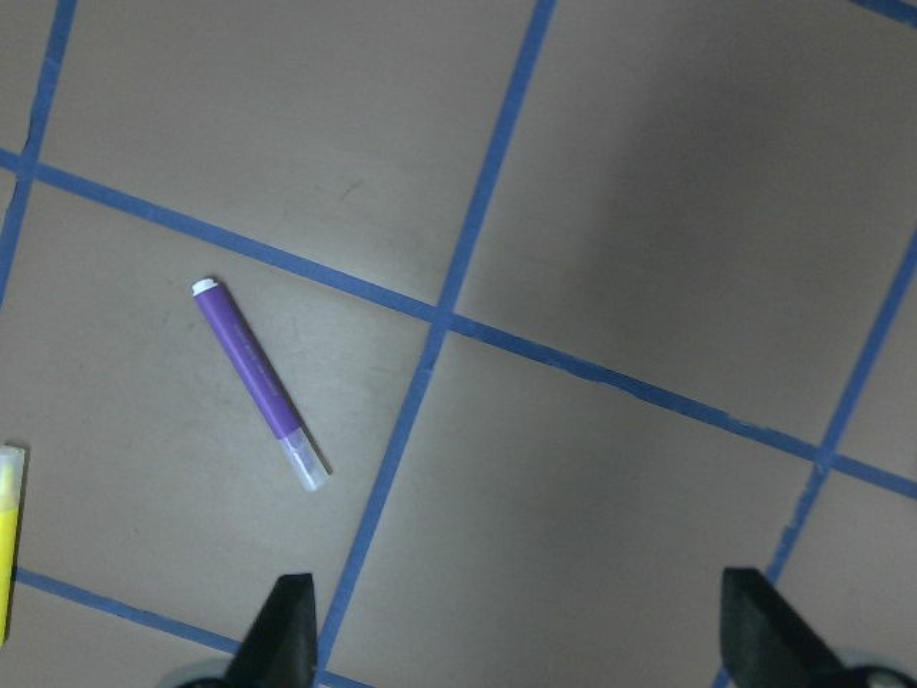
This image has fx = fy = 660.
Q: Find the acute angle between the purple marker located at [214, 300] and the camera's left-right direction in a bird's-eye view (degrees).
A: 63
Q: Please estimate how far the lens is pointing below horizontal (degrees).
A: 80
